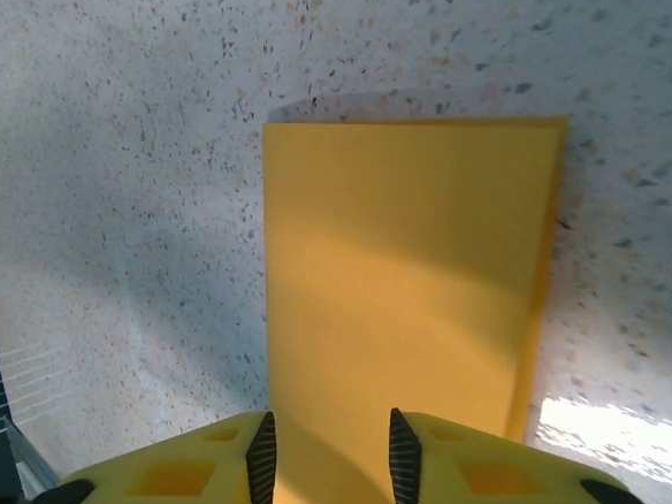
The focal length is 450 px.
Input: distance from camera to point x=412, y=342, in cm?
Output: About 13.1 cm.
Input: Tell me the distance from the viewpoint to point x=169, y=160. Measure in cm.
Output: Roughly 20.6 cm.
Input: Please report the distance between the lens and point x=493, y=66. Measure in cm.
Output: 10.9 cm or so.
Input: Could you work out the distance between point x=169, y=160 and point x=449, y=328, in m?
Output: Roughly 0.150 m.
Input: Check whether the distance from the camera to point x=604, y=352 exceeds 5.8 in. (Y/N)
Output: N
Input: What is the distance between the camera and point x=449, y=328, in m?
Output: 0.122 m, roughly.
